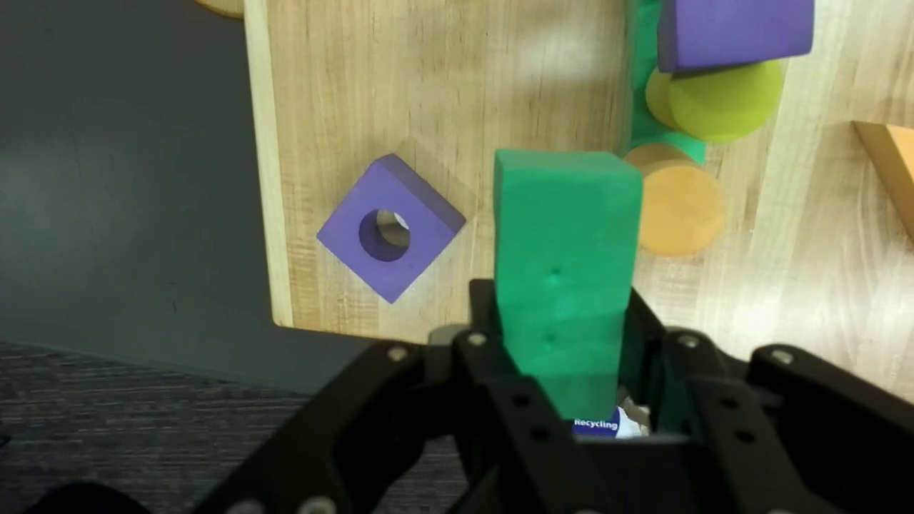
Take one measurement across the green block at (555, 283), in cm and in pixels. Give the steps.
True span ~ 3.7 cm
Endpoints: (495, 282), (630, 286)
Span in the image = sqrt((630 - 495)**2 + (286 - 282)**2) = 135 px
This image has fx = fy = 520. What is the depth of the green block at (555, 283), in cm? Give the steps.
Depth = focal length * true span / span in the image = 520 * 3.7 / 135 = 14.3 cm
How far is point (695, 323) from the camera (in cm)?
37.6
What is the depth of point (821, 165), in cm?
32.8
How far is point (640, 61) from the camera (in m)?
0.268
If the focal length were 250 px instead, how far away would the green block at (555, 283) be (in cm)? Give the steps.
Depth = focal length * true span / span in the image = 250 * 3.7 / 135 = 6.9 cm
